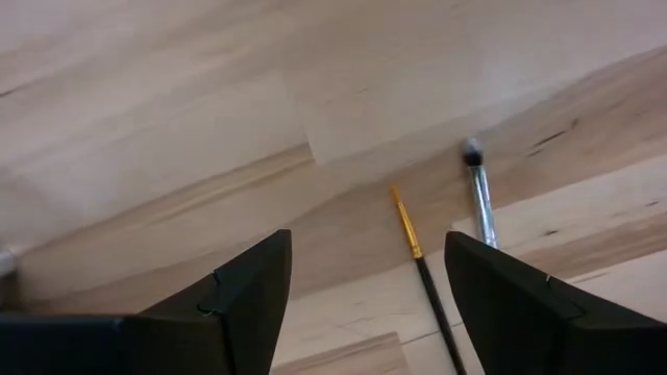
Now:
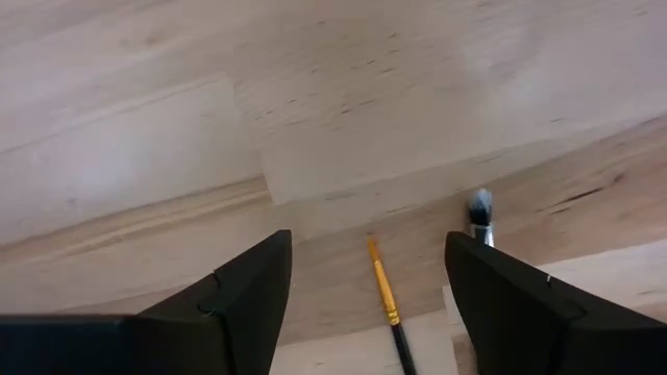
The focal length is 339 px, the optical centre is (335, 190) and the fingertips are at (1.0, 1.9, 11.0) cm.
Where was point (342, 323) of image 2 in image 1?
[375, 262]
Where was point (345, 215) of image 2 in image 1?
[372, 168]
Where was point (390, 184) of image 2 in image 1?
[403, 141]
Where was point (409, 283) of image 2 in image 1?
[427, 221]
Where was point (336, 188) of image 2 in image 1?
[363, 147]
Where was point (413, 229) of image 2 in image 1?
[425, 175]
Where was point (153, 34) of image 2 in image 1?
[225, 47]
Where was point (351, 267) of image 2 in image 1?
[379, 212]
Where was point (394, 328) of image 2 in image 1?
[418, 262]
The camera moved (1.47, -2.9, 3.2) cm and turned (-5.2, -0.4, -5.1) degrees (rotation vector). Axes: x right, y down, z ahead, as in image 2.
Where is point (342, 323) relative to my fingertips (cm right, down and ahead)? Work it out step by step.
Match in image 1: (375, 262)
Lens distortion: small
With the camera's turn undone = (375, 262) rotated by (5.2, 0.4, 5.1) degrees = (372, 234)
Disparity in y = 234 − 323 = -89 px
Pixels from centre = 234 − 190 = 44 px
Depth = (focal length × move down − pixels from centre × move ahead) ÷ disparity = (339 × (-2.9) − 44 × 3.2) ÷ (-89) = (-983.1 − 140.8) ÷ (-89) = -1123.9 ÷ (-89) = 12.6 cm
Right of the camera = (x − centre x) × depth ÷ focal length = (342 − 335) × 12.6 ÷ 339 = 0.3 cm
Down from the camera = (y − centre y) × depth ÷ focal length = (323 − 190) × 12.6 ÷ 339 = 4.9 cm
Offset = (right, down, depth) − fingertips = (0.3, 4.9, 12.6) − (1.0, 1.9, 11.0) = (-0.7, 3.0, 1.6) cm
Between the fingers? no
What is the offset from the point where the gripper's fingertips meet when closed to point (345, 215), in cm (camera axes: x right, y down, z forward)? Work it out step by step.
Match in image 1: (372, 168)
Lens distortion: small
With the camera's turn undone = (372, 168) rotated by (5.2, 0.4, 5.1) degrees = (378, 140)
Disparity in y = 140 − 215 = -75 px
Pixels from centre = 140 − 190 = -50 px
Depth = (focal length × move down − pixels from centre × move ahead) ÷ disparity = (339 × (-2.9) − (-50) × 3.2) ÷ (-75) = (-983.1 − (-160)) ÷ (-75) = -823.1 ÷ (-75) = 11.0 cm
Right of the camera = (x − centre x) × depth ÷ focal length = (345 − 335) × 11.0 ÷ 339 = 0.3 cm
Down from the camera = (y − centre y) × depth ÷ focal length = (215 − 190) × 11.0 ÷ 339 = 0.8 cm
Offset = (right, down, depth) − fingertips = (0.3, 0.8, 11.0) − (1.0, 1.9, 11.0) = (-0.7, -1.1, 0.0) cm
Between the fingers? maybe
